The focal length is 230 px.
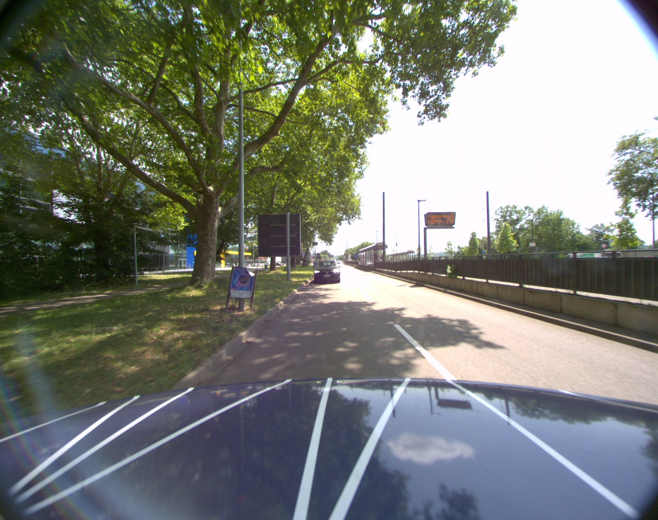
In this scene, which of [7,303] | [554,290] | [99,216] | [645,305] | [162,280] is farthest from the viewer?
[162,280]

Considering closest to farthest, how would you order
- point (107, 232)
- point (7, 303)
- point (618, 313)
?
point (618, 313), point (7, 303), point (107, 232)

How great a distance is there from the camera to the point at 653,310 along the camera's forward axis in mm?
3839

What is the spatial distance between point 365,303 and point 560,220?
73.2 metres

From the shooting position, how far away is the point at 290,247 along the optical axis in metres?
17.1

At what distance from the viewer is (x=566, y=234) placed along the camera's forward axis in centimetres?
5501

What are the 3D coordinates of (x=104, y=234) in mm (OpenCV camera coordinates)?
(-16571, -2029, 16952)

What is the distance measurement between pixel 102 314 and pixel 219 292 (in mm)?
3580

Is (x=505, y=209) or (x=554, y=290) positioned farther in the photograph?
(x=505, y=209)

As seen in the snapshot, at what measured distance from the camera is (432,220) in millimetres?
13424

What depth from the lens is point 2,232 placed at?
12.0 metres

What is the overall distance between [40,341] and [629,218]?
1838 inches

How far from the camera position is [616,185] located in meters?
22.3

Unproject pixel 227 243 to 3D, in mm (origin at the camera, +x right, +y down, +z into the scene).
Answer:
(-20259, -3831, 45329)

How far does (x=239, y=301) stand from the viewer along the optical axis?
253 inches

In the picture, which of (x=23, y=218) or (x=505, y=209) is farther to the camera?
(x=505, y=209)

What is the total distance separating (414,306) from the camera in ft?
26.3

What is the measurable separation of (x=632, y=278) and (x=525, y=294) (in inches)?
90.4

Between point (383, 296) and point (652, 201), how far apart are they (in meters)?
27.7

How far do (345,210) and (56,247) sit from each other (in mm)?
31133

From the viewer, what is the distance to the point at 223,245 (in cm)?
4111

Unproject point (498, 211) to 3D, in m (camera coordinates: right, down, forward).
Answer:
(45.70, -13.96, 62.71)

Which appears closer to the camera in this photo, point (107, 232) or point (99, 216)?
point (107, 232)
